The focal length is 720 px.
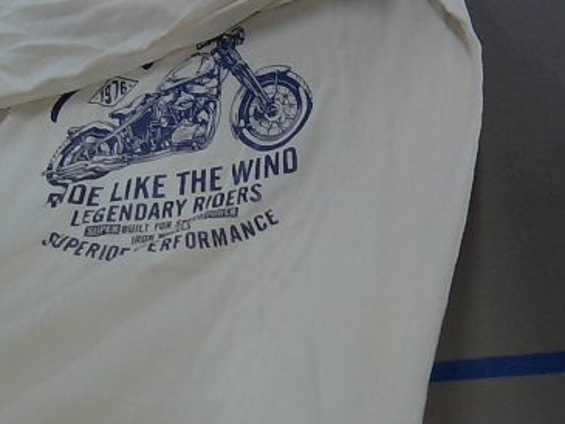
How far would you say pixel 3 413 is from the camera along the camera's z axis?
1.247ft

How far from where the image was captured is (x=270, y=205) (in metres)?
0.38

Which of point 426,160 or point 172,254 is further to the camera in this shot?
point 172,254

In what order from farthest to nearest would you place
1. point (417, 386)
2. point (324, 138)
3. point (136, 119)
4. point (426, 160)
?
point (136, 119) → point (324, 138) → point (426, 160) → point (417, 386)

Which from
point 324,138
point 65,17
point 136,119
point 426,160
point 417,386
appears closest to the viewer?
point 417,386

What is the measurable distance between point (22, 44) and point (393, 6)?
25.8 cm

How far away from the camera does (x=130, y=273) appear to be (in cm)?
38.9

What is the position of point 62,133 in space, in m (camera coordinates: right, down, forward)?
(-0.142, -0.051, 0.471)

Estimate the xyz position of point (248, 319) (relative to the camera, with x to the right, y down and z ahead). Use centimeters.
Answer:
(-1.7, 5.3, 35.7)

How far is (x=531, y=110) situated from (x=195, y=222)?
187 mm

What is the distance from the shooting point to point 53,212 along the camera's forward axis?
0.43m

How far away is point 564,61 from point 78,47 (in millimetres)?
303

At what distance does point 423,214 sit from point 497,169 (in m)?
0.06

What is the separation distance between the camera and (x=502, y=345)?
350 millimetres

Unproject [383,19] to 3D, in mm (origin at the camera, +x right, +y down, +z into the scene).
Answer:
(58, -110, 406)

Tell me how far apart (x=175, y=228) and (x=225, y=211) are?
0.03 metres

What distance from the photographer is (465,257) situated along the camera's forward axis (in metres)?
0.36

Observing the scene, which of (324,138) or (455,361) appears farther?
(324,138)

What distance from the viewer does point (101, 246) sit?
405mm

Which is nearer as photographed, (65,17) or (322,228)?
(322,228)

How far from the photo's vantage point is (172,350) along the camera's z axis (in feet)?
1.20

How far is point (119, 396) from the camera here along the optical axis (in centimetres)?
36.3

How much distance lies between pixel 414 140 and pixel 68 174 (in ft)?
0.73
